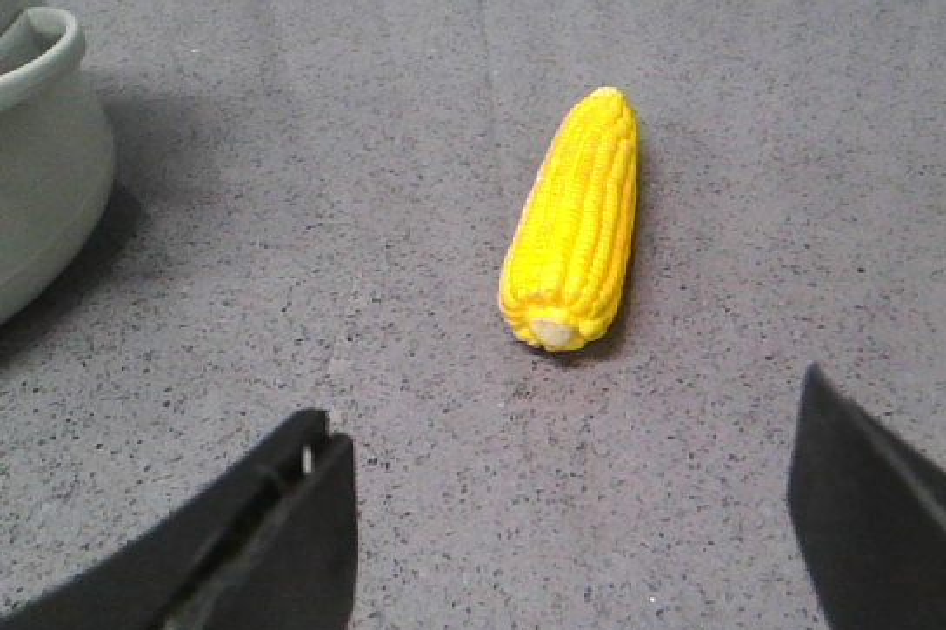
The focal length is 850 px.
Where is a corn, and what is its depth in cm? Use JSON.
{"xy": [562, 279], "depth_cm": 34.0}
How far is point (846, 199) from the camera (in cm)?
43.8
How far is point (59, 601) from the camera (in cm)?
7.2
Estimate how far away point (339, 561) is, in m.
0.11
